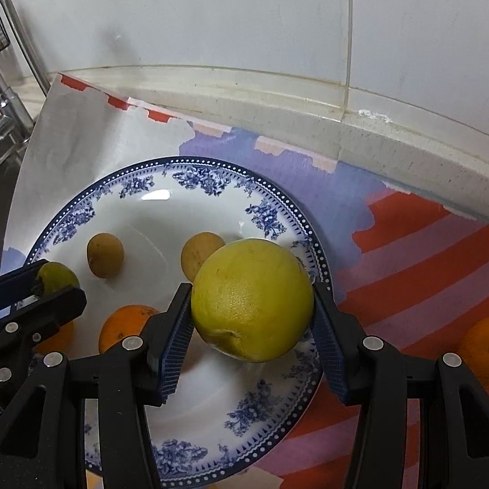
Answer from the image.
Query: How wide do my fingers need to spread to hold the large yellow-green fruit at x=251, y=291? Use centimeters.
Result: 4.5cm
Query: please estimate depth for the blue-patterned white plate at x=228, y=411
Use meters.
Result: 0.107m
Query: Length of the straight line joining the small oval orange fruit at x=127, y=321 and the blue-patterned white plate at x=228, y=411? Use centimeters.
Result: 6.3cm
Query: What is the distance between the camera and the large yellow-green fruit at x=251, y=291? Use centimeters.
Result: 8.8cm
